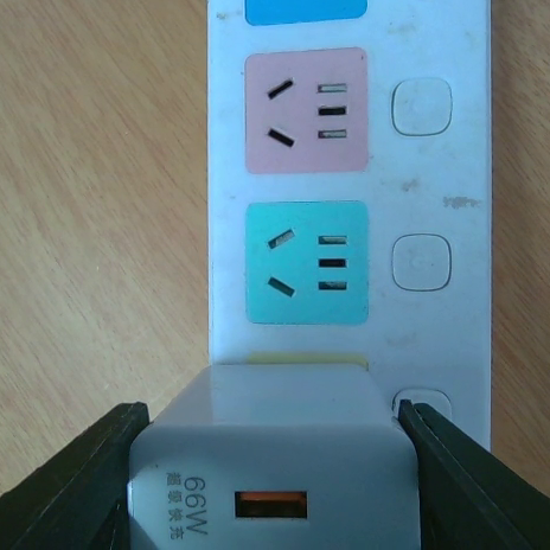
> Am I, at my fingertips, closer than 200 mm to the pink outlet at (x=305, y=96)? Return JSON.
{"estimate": true}
